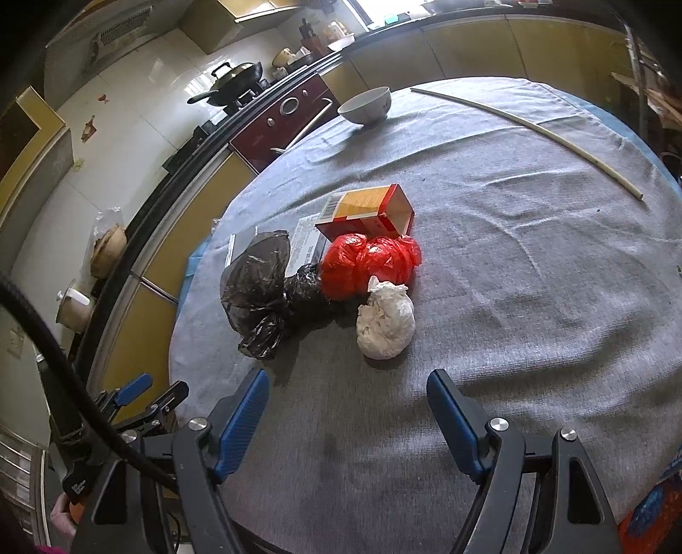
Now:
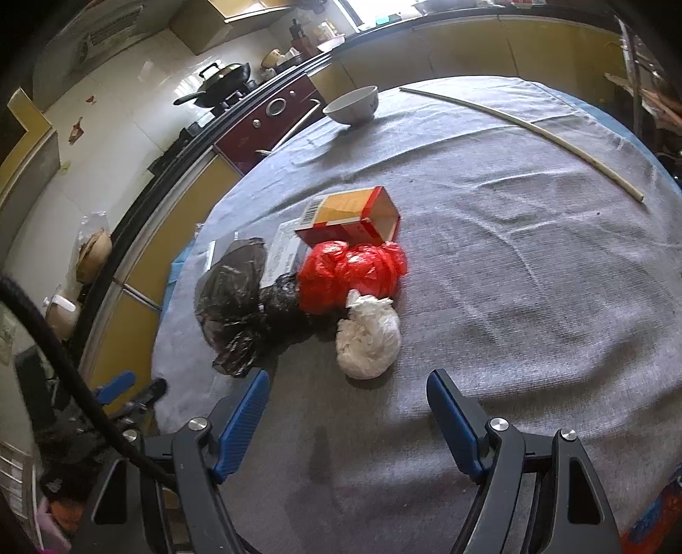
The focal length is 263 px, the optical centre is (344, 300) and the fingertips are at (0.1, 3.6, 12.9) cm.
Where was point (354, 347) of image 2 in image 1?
[372, 329]
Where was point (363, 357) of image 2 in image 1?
[382, 338]
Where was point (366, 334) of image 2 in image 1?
[384, 317]
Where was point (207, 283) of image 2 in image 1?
[233, 272]
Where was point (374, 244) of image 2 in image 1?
[390, 237]
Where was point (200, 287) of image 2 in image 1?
[225, 275]
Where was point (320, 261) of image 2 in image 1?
[342, 250]
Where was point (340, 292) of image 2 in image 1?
[360, 280]
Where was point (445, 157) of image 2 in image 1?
[455, 157]
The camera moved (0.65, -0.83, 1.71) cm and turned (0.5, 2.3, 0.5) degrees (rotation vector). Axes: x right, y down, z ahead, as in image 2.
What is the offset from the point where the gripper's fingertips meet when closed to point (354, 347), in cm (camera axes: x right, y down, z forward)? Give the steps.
In image 1: (372, 329)
Lens distortion: small
Without the rotation = (372, 329) rotated by (-0.5, -2.3, -0.5) degrees = (362, 331)
Shift in y = 331 - 347 = -16 px
Pixels from centre = 331 - 300 = 31 px
Depth = (focal length × move down - pixels from centre × move ahead) / shift = (263 × (-0.83) - 31 × 1.71) / (-16) = (-218.29 - 53.01) / (-16) = -271.3 / (-16) = 17.0 cm
Right of the camera = (x - centre x) × depth / focal length = (354 - 344) × 17.0 / 263 = 0.6 cm
Down from the camera = (y - centre y) × depth / focal length = (347 - 300) × 17.0 / 263 = 3.0 cm
Offset = (right, down, depth) - fingertips = (0.6, 3.0, 17.0) - (0.1, 3.6, 12.9) = (0.5, -0.6, 4.1) cm
Between the fingers? no
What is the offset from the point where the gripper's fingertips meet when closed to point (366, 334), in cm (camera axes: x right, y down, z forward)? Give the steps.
In image 1: (384, 317)
Lens distortion: small
Without the rotation = (384, 317) rotated by (-0.5, -2.3, -0.5) degrees = (373, 319)
Shift in y = 319 - 334 = -15 px
Pixels from centre = 319 - 300 = 19 px
Depth = (focal length × move down - pixels from centre × move ahead) / shift = (263 × (-0.83) - 19 × 1.71) / (-15) = (-218.29 - 32.49) / (-15) = -250.78 / (-15) = 16.7 cm
Right of the camera = (x - centre x) × depth / focal length = (366 - 344) × 16.7 / 263 = 1.4 cm
Down from the camera = (y - centre y) × depth / focal length = (334 - 300) × 16.7 / 263 = 2.2 cm
Offset = (right, down, depth) - fingertips = (1.4, 2.2, 16.7) - (0.1, 3.6, 12.9) = (1.3, -1.4, 3.8) cm
Between the fingers? no
